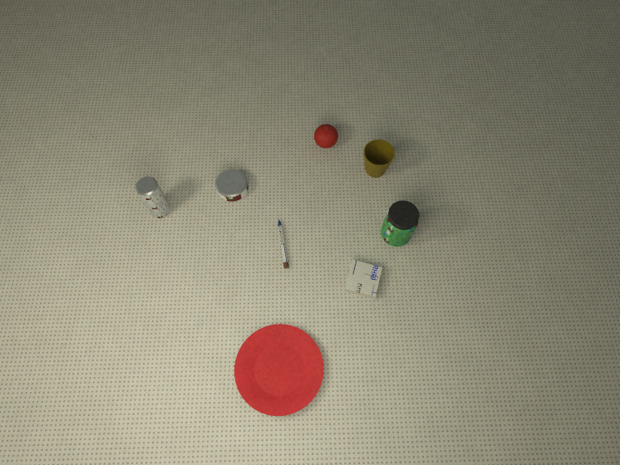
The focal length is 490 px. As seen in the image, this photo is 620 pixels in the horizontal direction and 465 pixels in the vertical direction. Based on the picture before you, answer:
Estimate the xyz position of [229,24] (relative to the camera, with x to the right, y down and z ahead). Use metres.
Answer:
(-0.258, -0.669, 1.577)

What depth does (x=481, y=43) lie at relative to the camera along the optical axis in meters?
1.551

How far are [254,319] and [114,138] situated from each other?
671 mm

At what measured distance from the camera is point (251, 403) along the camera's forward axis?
1.098 meters

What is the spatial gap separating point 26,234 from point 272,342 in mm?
704

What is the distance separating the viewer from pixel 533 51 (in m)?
1.540

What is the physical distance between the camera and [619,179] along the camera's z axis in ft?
4.445

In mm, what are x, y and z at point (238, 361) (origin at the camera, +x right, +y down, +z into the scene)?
(-165, 296, 1134)

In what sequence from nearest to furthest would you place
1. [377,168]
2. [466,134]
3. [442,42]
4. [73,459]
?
[73,459]
[377,168]
[466,134]
[442,42]

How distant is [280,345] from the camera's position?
3.813ft

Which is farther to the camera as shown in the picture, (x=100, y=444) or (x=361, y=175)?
(x=361, y=175)

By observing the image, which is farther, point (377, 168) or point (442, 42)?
point (442, 42)

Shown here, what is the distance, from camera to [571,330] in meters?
1.186

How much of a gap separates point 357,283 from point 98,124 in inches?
34.43

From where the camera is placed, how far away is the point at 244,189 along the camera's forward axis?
129.9cm

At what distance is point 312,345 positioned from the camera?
1.151 metres

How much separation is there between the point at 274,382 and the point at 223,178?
53.7cm
